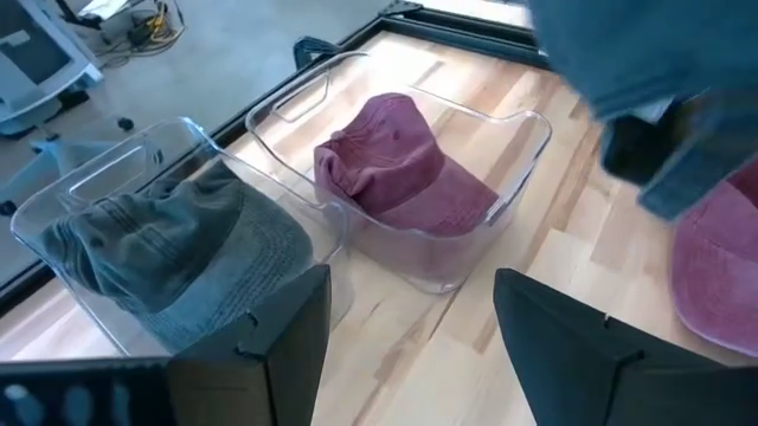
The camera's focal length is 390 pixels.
Input: Annotating this image, I draw a line starting at the gripper and ending at the grey hat at (x=166, y=247). Does it head right or left?
Output: Left
Input: Scanning this photo from top to bottom, which of the grey hat at (x=166, y=247) or the maroon hat at (x=403, y=178) do you reach last?
Output: The grey hat
Input: Putting the maroon hat at (x=403, y=178) and the grey hat at (x=166, y=247) in a lunchbox without changing their sideways order in the image, on which side does the maroon hat at (x=403, y=178) end up: left or right?
Output: Right
